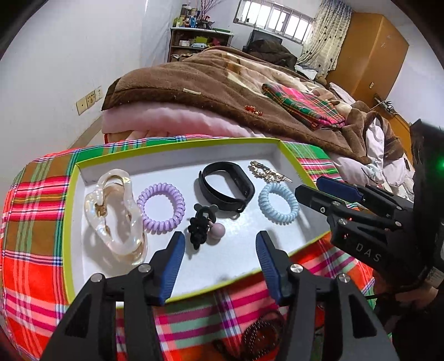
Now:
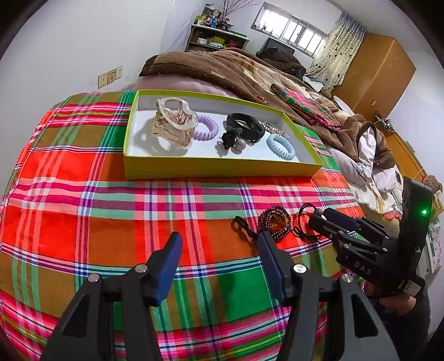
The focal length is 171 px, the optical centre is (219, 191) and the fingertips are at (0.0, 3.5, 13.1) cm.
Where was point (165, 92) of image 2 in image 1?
[113, 153]
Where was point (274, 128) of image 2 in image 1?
[269, 170]
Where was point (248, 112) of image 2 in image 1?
[231, 154]
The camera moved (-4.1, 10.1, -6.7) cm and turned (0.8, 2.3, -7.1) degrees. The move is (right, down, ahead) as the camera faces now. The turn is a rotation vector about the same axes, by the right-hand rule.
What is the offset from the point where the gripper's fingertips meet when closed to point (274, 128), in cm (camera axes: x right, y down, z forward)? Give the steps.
Same point in image 1: (269, 170)
Lens distortion: too large to triangulate
Estimated depth ≈ 30.1 cm
Right of the camera ≈ 10.7 cm
Down from the camera ≈ -11.9 cm
Offset = (right, down, depth) - fingertips = (10.7, -11.9, 30.1) - (0.0, 3.5, 13.1) = (10.7, -15.4, 17.0) cm
Would the fingertips close on that exact spot? no
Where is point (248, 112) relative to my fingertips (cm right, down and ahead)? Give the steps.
Same point in image 1: (231, 154)
Lens distortion: too large to triangulate
Estimated depth ≈ 29.4 cm
Right of the camera ≈ 5.5 cm
Down from the camera ≈ -14.7 cm
Offset = (right, down, depth) - fingertips = (5.5, -14.7, 29.4) - (0.0, 3.5, 13.1) = (5.5, -18.2, 16.3) cm
Would the fingertips close on that exact spot? no
